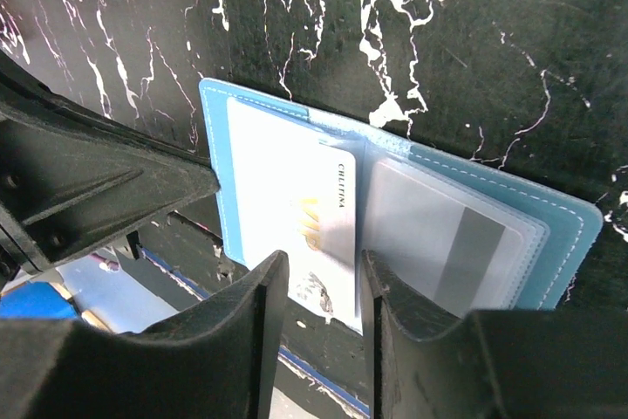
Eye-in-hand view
Which way is the white credit card at (293, 174) from the gripper, left or right?
left

Project the fingertip-to-white credit card at (293, 174) vector onto the approach axis: how long is it?
2.9 centimetres

